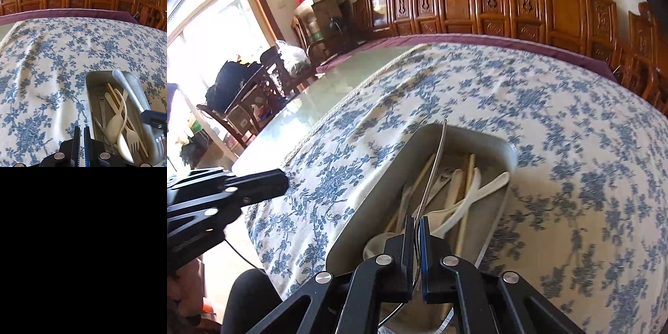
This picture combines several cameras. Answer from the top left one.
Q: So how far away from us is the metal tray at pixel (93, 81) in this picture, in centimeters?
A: 29.7 centimeters
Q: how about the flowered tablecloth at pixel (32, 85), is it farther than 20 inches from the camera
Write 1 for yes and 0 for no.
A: 0
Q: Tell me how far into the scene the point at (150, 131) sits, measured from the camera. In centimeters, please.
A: 22.1 centimeters
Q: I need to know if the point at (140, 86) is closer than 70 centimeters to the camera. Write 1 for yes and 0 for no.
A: 1
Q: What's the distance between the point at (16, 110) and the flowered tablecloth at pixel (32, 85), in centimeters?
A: 7.6 centimeters
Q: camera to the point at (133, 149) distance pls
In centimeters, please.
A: 21.1 centimeters
